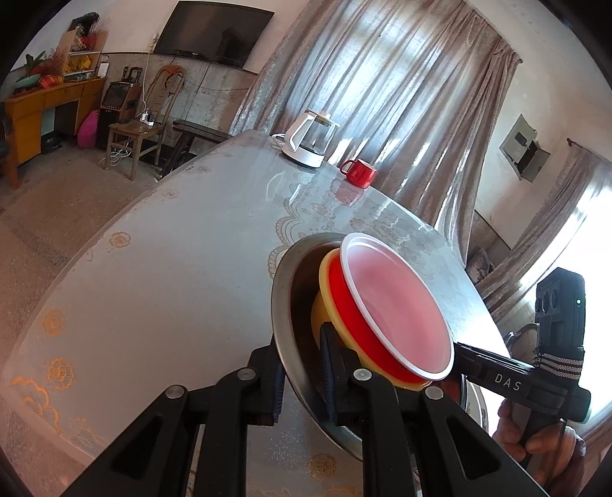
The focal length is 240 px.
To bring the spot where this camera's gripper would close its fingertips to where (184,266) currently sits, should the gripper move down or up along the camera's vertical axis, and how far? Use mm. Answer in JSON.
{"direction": "up", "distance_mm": 36}

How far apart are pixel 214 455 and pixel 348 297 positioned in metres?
0.087

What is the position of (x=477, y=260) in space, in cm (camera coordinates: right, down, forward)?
(206.3, -7.3, 224.1)

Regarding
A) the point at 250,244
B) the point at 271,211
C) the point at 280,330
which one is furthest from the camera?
the point at 271,211

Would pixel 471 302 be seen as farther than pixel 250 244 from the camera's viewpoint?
Yes

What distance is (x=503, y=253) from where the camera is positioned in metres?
2.096

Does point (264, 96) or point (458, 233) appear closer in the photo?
point (264, 96)

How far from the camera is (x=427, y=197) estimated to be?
5.609 feet

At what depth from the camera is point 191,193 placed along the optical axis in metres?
0.313

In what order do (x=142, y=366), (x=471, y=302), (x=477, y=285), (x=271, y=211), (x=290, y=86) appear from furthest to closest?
(x=477, y=285) > (x=290, y=86) > (x=471, y=302) > (x=271, y=211) > (x=142, y=366)

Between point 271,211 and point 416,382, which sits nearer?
point 416,382

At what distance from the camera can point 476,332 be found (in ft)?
1.492

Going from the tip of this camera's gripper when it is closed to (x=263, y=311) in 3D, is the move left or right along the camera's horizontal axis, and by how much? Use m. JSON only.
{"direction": "left", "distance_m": 0.040}

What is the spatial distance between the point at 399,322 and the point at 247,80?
6.785 feet

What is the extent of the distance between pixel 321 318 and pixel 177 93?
2275 mm

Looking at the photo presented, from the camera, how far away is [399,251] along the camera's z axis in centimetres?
54.0

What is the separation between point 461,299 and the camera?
0.545 metres

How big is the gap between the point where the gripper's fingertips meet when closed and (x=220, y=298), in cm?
11.8

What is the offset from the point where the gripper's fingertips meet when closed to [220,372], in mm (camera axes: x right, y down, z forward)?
(-66, 49, 35)

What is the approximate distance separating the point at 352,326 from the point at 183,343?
140mm

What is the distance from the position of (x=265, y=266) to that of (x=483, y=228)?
2949 mm

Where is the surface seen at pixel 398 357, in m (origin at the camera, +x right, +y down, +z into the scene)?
(0.044, 0.042, 0.097)

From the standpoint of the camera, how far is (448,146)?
147.9 centimetres

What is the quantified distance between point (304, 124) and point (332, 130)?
0.102m

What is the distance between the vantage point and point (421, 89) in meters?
1.293

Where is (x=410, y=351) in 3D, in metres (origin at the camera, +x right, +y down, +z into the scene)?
(0.075, 0.059, 0.145)

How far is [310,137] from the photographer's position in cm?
61.2
